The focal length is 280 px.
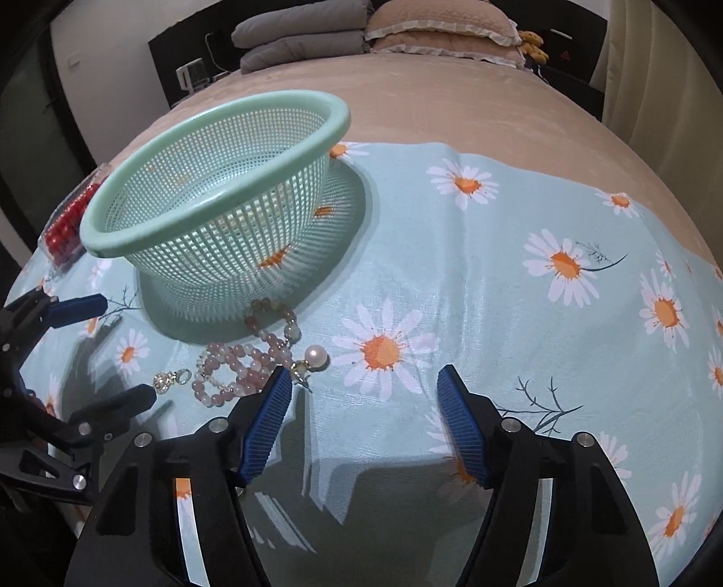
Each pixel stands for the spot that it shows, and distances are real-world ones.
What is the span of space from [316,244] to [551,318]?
0.153m

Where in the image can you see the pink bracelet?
[244, 361]

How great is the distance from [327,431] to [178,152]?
0.277 m

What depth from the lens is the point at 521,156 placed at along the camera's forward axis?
0.754 ft

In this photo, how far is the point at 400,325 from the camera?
0.481 ft

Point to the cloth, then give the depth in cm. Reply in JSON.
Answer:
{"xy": [452, 235], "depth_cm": 16.9}

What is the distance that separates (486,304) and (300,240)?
126 mm

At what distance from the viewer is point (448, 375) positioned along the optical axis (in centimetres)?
10.4

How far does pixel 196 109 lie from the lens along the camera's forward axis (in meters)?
0.555

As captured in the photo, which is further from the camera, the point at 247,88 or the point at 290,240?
the point at 247,88

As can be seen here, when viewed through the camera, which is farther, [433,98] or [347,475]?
[433,98]

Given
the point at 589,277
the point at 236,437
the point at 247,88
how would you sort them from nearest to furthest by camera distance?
the point at 236,437, the point at 589,277, the point at 247,88

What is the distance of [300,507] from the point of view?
0.096m

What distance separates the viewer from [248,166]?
247 millimetres

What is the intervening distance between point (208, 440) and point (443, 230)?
0.555 ft

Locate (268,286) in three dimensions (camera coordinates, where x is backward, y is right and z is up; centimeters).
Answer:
(-16.7, -5.7, 0.8)

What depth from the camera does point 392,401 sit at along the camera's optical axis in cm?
12.6

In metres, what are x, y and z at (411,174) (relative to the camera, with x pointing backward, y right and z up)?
(-0.204, 0.041, 0.100)

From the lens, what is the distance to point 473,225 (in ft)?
0.560
